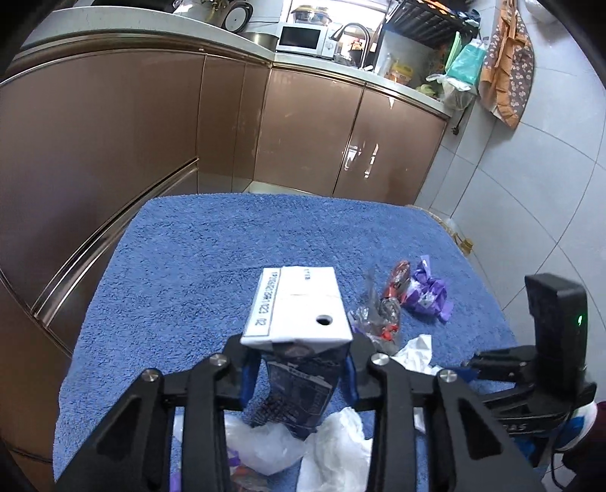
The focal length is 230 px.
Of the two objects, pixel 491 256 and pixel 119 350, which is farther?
pixel 491 256

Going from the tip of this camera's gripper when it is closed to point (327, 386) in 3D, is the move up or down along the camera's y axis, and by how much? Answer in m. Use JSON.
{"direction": "down", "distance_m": 0.021}

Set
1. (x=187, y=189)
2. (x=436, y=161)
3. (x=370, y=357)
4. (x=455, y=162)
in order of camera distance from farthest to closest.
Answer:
(x=436, y=161)
(x=455, y=162)
(x=187, y=189)
(x=370, y=357)

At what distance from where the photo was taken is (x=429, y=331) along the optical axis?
23.9 centimetres

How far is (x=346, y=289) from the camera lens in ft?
0.88

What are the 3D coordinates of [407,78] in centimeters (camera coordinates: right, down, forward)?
(70.7, -114.8, 106.5)

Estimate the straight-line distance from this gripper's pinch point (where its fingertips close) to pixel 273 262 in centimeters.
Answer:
15.0

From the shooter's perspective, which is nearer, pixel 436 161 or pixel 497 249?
pixel 497 249

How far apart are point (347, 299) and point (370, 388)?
191mm

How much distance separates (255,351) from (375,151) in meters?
1.18

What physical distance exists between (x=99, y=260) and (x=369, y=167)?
117.6 cm

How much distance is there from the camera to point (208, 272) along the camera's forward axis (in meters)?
0.24

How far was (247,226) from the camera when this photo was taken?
1.032 feet

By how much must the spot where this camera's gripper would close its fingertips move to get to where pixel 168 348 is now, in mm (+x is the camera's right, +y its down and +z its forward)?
(-115, 48, 40)

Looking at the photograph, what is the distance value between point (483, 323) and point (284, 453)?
1.087ft

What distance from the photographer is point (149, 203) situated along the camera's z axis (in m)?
0.31

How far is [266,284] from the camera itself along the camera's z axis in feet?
0.34

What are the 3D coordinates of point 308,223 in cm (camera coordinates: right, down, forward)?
(1.4, -4.6, 34.8)

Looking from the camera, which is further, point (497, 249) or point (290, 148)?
point (290, 148)

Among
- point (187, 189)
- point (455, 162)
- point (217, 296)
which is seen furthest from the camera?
point (455, 162)

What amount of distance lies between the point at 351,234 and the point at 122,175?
42.6 cm

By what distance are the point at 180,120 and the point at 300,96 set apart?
71.9cm

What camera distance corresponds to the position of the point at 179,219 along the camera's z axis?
299mm

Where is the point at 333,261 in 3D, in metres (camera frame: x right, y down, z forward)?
(0.045, 0.009, 0.298)

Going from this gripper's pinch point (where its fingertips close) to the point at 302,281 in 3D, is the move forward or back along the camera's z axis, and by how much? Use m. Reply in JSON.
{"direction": "back", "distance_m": 0.026}

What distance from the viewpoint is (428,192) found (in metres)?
1.04

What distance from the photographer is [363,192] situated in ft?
3.95
